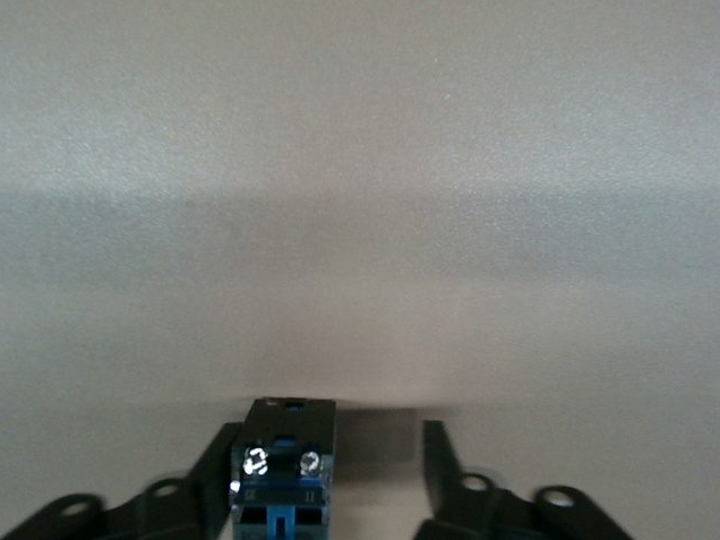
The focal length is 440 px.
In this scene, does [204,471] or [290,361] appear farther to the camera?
[290,361]

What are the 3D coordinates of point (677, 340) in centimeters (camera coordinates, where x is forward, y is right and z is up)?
(15.3, 11.2, -2.5)

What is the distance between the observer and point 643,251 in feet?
0.484

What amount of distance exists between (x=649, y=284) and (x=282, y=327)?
127 millimetres

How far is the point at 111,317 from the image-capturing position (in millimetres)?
148

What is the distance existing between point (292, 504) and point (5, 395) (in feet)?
0.363

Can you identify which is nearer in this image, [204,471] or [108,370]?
[204,471]

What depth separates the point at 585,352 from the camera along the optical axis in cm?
15.3

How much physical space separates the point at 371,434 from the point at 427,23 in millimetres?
138

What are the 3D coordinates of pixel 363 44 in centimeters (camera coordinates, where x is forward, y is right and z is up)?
(13.5, 0.1, 6.9)

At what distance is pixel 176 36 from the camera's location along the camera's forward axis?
134mm

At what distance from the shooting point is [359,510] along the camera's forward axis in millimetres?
161

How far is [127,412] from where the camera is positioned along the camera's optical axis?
0.502 feet

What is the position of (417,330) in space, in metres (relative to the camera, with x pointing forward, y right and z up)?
(0.150, 0.020, -0.021)

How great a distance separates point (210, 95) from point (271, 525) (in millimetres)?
130

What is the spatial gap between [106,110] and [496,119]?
12.3 cm

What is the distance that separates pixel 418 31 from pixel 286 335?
106mm

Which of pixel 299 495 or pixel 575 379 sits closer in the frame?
pixel 299 495

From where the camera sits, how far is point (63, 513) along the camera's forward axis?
0.328ft

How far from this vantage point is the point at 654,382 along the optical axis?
15.5cm

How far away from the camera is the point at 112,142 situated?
0.138 meters
